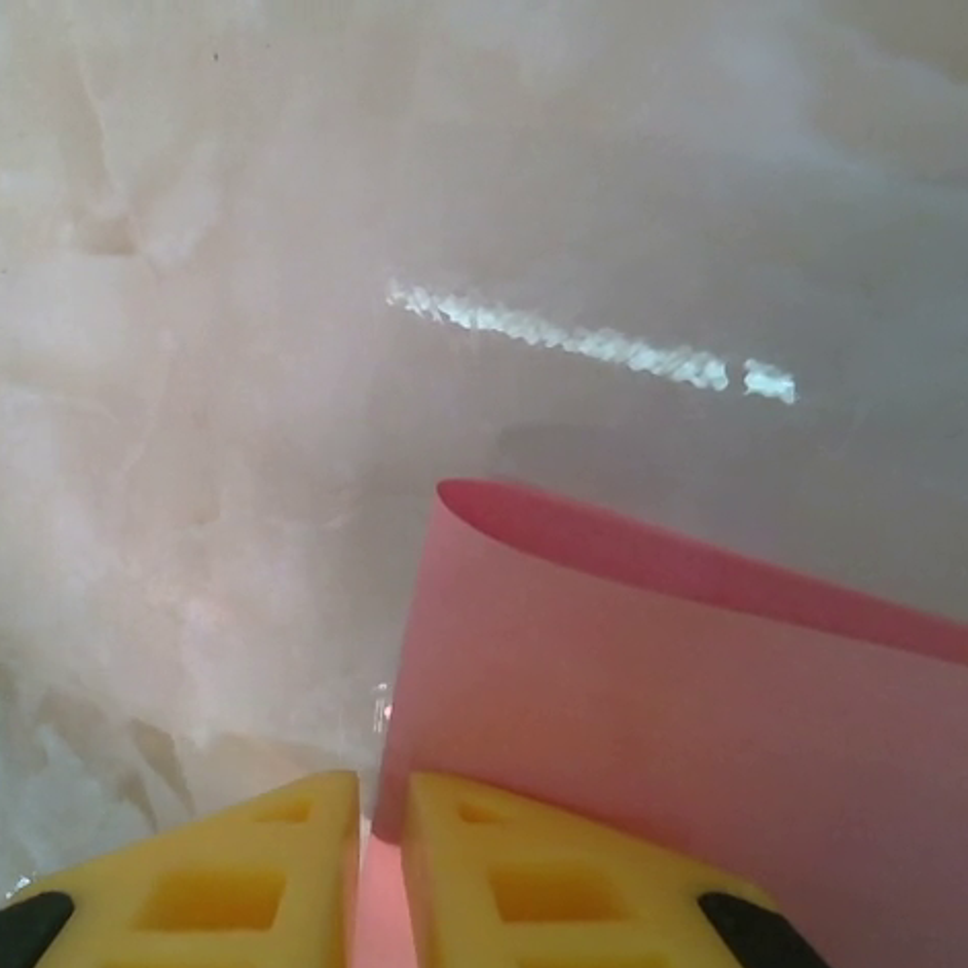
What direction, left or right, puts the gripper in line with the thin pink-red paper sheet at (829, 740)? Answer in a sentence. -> To bring the tool in line with the thin pink-red paper sheet at (829, 740), nudge it right.
